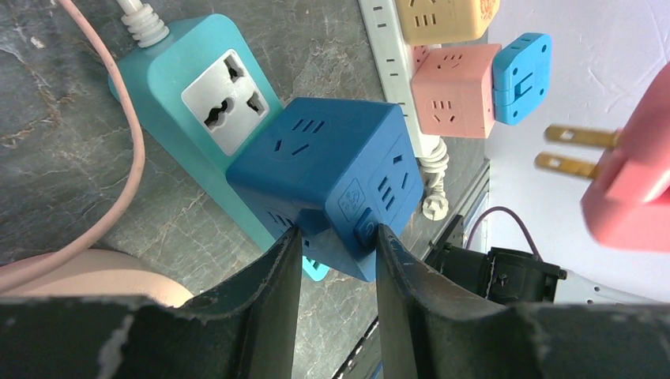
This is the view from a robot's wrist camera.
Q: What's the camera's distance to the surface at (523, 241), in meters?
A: 0.754 meters
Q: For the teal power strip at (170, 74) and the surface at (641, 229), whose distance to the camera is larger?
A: the teal power strip at (170, 74)
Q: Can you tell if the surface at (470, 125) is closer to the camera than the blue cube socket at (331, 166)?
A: no
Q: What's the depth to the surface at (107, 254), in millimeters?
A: 134 millimeters
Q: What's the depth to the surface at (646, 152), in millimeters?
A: 84 millimeters
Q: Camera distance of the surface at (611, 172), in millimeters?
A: 92 millimeters
